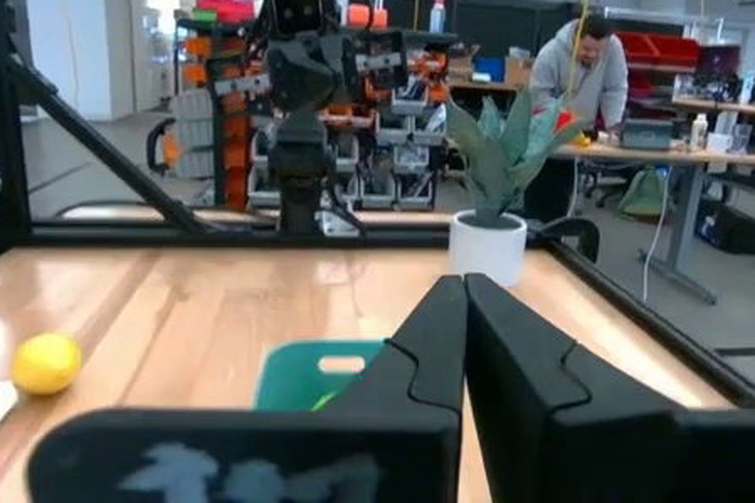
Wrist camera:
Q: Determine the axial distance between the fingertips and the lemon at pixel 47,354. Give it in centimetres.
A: About 23.3 cm
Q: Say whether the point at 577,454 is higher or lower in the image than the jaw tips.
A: Lower
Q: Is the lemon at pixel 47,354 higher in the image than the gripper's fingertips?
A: No
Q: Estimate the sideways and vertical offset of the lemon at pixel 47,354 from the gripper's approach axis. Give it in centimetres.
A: 27.3 cm to the left, then 18.6 cm down
